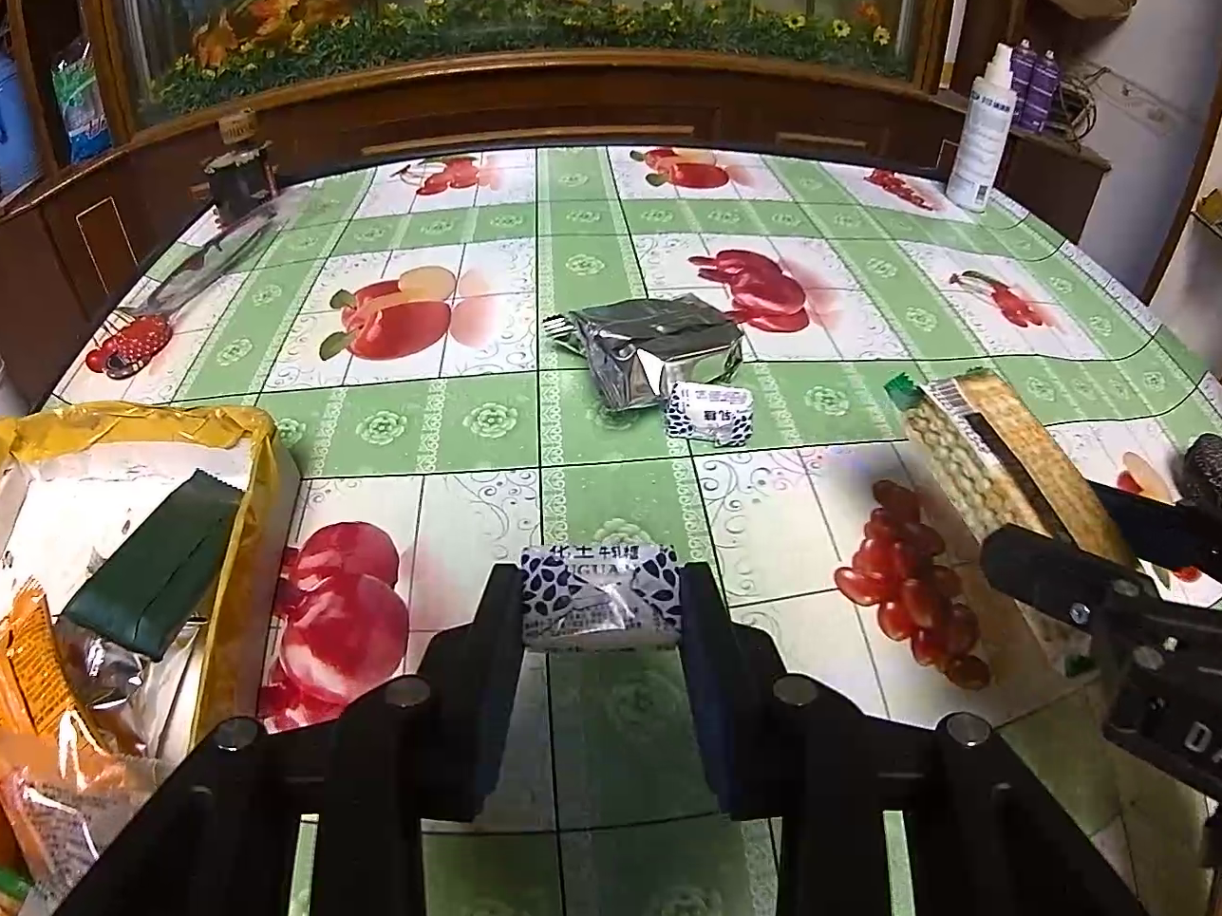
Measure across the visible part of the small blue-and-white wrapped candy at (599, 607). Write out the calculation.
True span ≈ 2.1 cm
Opposite edges: (598, 544), (600, 648)
Span in pixels = √((600 − 598)² + (648 − 544)²) = 104 px
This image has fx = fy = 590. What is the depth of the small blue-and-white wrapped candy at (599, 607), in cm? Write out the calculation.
Depth = focal length × true span ÷ span in pixels = 590 × 2.1 ÷ 104 = 11.9 cm
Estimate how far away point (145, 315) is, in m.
0.295
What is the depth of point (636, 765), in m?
0.150
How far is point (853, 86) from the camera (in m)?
1.020
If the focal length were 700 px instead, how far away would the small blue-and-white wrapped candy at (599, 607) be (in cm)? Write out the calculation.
Depth = focal length × true span ÷ span in pixels = 700 × 2.1 ÷ 104 = 14.1 cm
